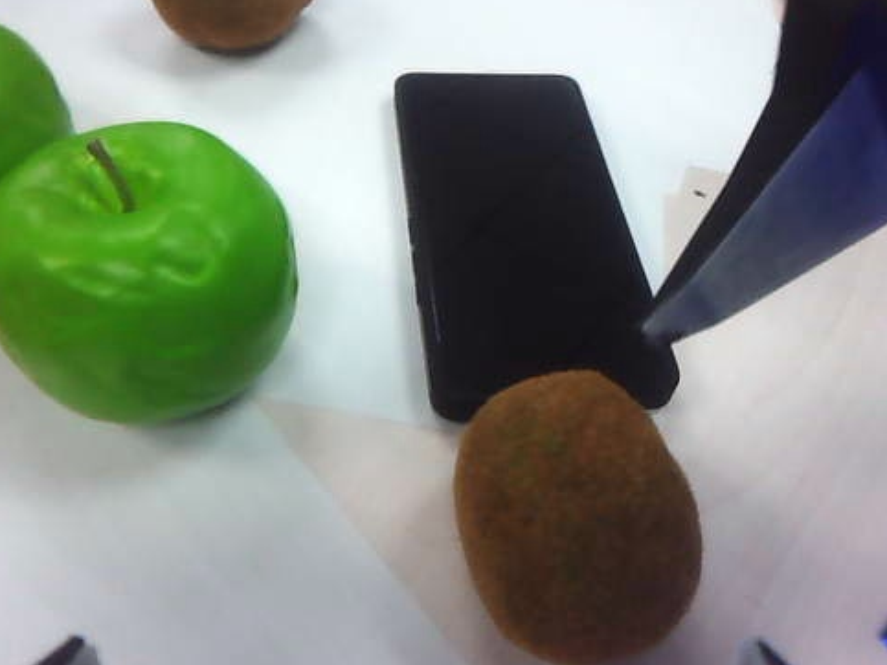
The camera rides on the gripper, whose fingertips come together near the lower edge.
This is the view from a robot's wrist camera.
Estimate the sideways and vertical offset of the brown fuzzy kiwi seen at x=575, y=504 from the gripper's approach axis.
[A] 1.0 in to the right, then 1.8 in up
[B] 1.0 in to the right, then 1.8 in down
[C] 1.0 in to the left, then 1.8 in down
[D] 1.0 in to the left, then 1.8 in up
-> B
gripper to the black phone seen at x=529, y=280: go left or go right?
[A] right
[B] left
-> A
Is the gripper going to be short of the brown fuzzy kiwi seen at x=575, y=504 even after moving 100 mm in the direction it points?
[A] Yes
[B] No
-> B
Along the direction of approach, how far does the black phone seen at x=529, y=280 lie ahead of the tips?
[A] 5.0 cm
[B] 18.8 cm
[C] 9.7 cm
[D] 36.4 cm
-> B
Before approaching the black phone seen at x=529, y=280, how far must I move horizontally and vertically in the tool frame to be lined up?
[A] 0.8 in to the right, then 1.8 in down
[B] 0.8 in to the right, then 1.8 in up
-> A
